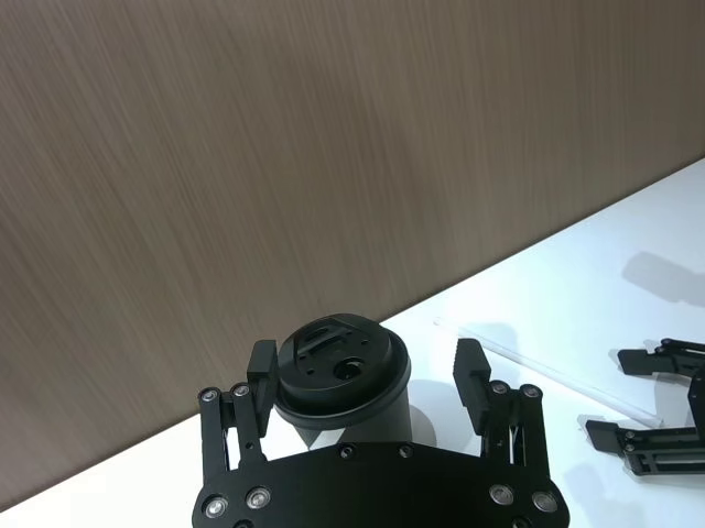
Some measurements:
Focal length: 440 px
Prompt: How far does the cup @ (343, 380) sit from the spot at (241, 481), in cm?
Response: around 13.3 cm

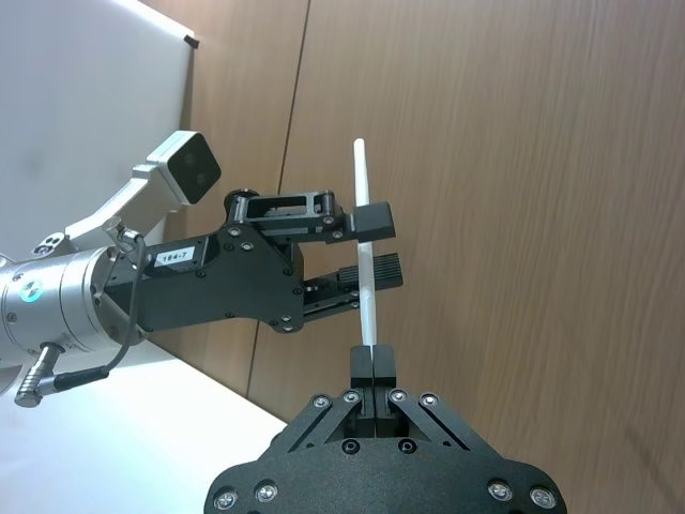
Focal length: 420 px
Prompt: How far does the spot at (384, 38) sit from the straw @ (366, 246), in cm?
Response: around 47.8 cm

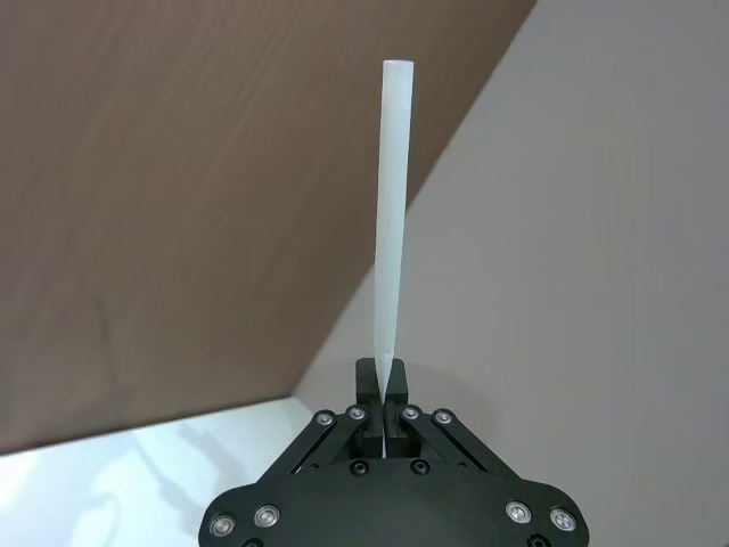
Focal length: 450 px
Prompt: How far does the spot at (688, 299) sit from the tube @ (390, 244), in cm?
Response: around 52.3 cm

